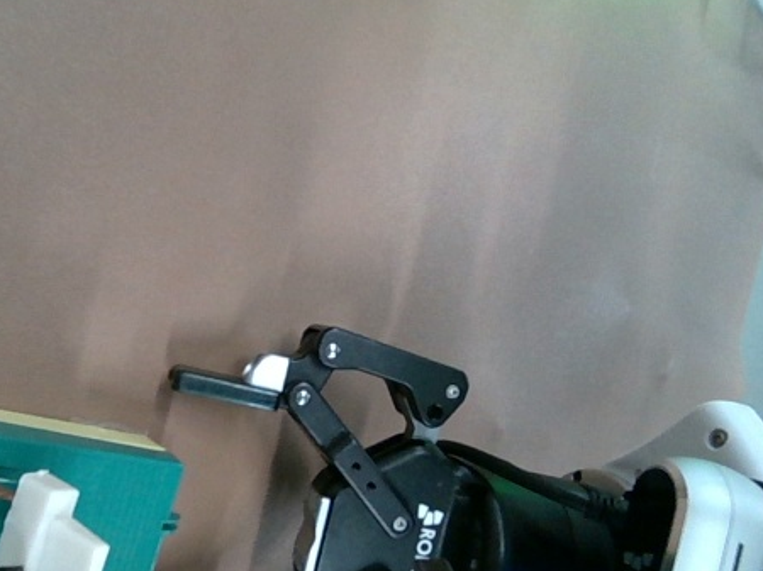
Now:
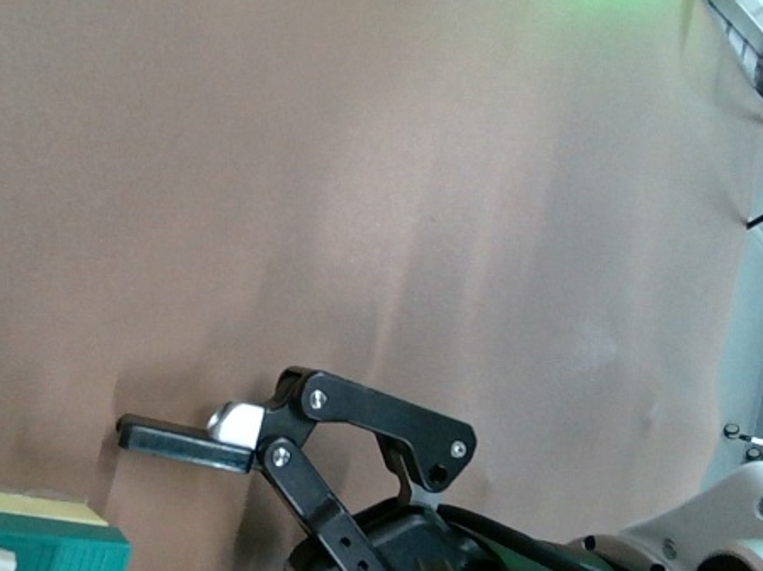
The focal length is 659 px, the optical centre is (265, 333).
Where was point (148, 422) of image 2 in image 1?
[194, 370]
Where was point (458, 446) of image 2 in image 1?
[453, 389]
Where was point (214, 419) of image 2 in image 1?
[248, 367]
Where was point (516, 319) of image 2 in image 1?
[526, 281]
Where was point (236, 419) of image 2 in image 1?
[266, 367]
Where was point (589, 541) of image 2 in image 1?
[577, 474]
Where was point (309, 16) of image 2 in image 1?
[327, 19]
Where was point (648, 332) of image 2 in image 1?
[665, 292]
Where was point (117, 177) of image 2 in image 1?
[166, 168]
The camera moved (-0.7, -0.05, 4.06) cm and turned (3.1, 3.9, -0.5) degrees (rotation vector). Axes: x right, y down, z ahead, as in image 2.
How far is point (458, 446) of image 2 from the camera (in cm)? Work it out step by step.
In image 1: (453, 389)
Lens distortion: small
Without the rotation = (453, 389) rotated by (-3.1, -3.9, 0.5) degrees = (406, 425)
Parallax in x = 406 - 458 = -52 px
Pixels from centre = 406 - 265 = 141 px
Depth = (focal length × move right - pixels from centre × move ahead) / parallax = (659 × (-0.7) - 141 × 4.06) / (-52) = (-461.3 - 572.46) / (-52) = -1033.76 / (-52) = 19.9 cm
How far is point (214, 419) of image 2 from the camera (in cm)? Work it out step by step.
In image 1: (248, 367)
Lens distortion: small
Without the rotation = (248, 367) rotated by (-3.1, -3.9, 0.5) degrees = (202, 403)
Parallax in y = 403 - 419 = -16 px
Pixels from centre = 403 - 333 = 70 px
Depth = (focal length × move down - pixels from centre × move ahead) / parallax = (659 × (-0.05) - 70 × 4.06) / (-16) = (-32.95 - 284.2) / (-16) = -317.15 / (-16) = 19.8 cm
